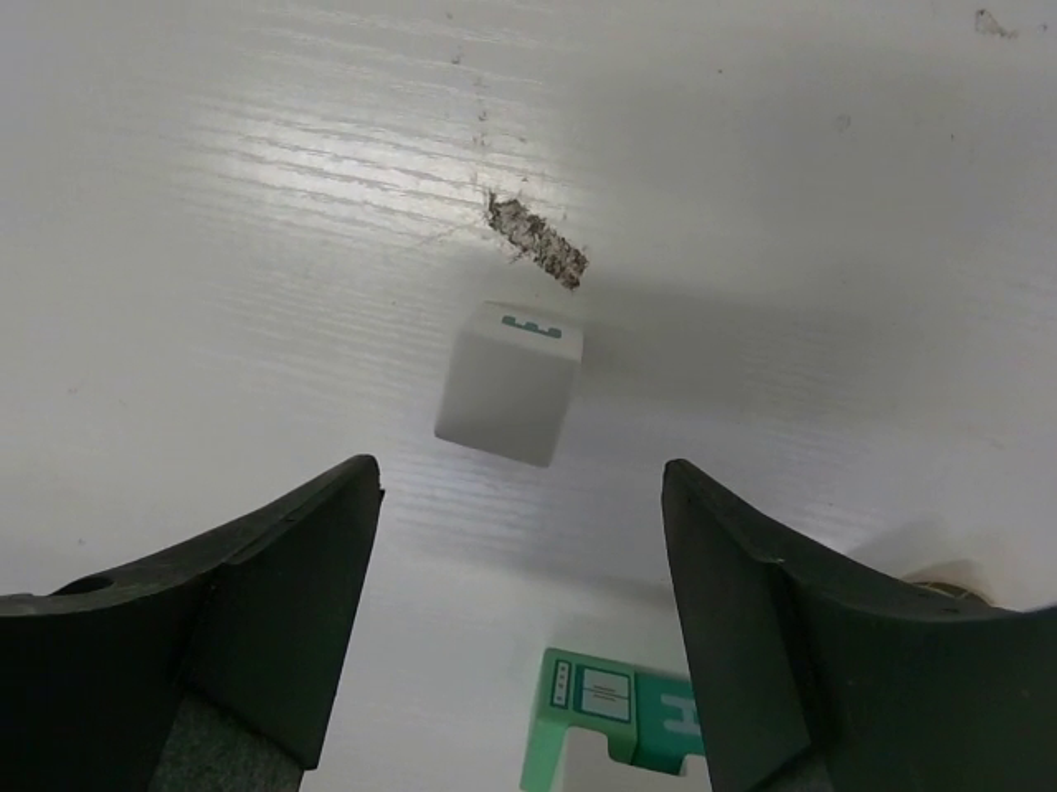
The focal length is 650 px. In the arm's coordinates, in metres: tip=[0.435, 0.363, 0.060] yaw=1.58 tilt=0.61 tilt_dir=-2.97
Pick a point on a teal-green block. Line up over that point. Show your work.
Teal-green block: pixel (669, 726)
Spot straight below the gripper: (539, 423)
Offset right in the picture: about 0.040 m
Offset up in the picture: about -0.087 m
Picture right, in the arm's axes = (cos(yaw), sin(yaw)) = (cos(1.58), sin(1.58)) = (-0.009, 1.000)
Picture up, in the arm's axes = (-sin(yaw), cos(yaw)) = (-1.000, -0.009)
Move = offset right * picture right + offset up * picture up = 0.040 * (-0.009, 1.000) + (-0.087) * (-1.000, -0.009) = (0.087, 0.041) m
New position = tip + move = (0.435, 0.363) + (0.087, 0.041) = (0.522, 0.404) m
Distance to move = sqrt(0.087^2 + 0.041^2) = 0.096 m
Already lined up (within 0.02 m)? 0.096 >= 0.02, so no
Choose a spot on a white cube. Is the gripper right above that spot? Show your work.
White cube: pixel (516, 355)
Spot straight below the gripper: (539, 423)
Offset right in the picture: about -0.002 m
Offset up in the picture: about 0.026 m
Picture right, in the arm's axes = (cos(yaw), sin(yaw)) = (cos(1.58), sin(1.58)) = (-0.009, 1.000)
Picture up, in the arm's axes = (-sin(yaw), cos(yaw)) = (-1.000, -0.009)
Move = offset right * picture right + offset up * picture up = -0.002 * (-0.009, 1.000) + 0.026 * (-1.000, -0.009) = (-0.026, -0.002) m
New position = tip + move = (0.435, 0.363) + (-0.026, -0.002) = (0.409, 0.361) m
Distance to move = sqrt((-0.026)^2 + (-0.002)^2) = 0.026 m
Lined up (within 0.02 m)? 0.026 >= 0.02, so no
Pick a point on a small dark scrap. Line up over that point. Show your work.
Small dark scrap: pixel (522, 230)
Spot straight below the gripper: (539, 423)
Offset right in the picture: about -0.005 m
Offset up in the picture: about 0.054 m
Picture right, in the arm's axes = (cos(yaw), sin(yaw)) = (cos(1.58), sin(1.58)) = (-0.009, 1.000)
Picture up, in the arm's axes = (-sin(yaw), cos(yaw)) = (-1.000, -0.009)
Move = offset right * picture right + offset up * picture up = -0.005 * (-0.009, 1.000) + 0.054 * (-1.000, -0.009) = (-0.054, -0.005) m
New position = tip + move = (0.435, 0.363) + (-0.054, -0.005) = (0.381, 0.358) m
Distance to move = sqrt((-0.054)^2 + (-0.005)^2) = 0.054 m
Already lined up (within 0.02 m)? 0.054 >= 0.02, so no
